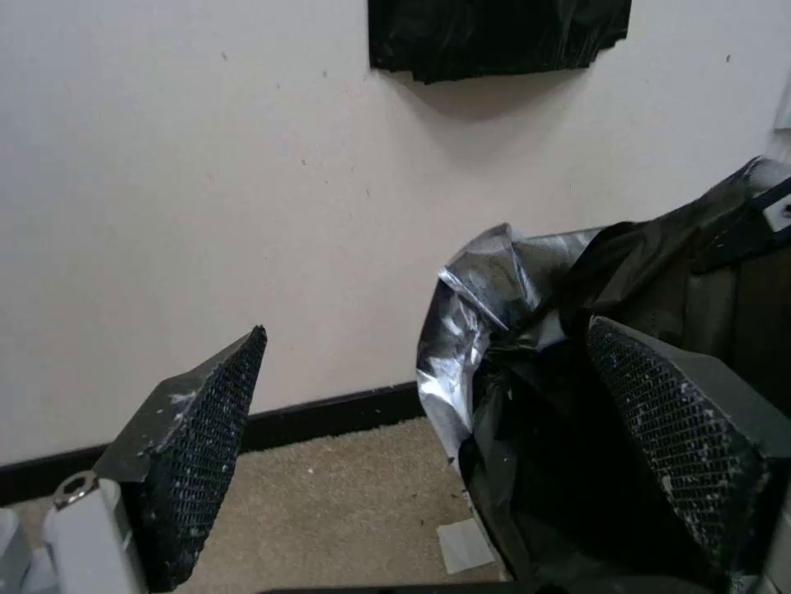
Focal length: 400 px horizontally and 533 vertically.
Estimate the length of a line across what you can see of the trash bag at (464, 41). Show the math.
Real size ~ 30.3 cm
Edge pixels: (369, 41), (615, 41)
Size in pixels = 615 - 369 = 246 px
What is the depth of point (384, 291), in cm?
57.2
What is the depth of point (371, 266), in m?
0.554
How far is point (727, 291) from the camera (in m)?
0.185
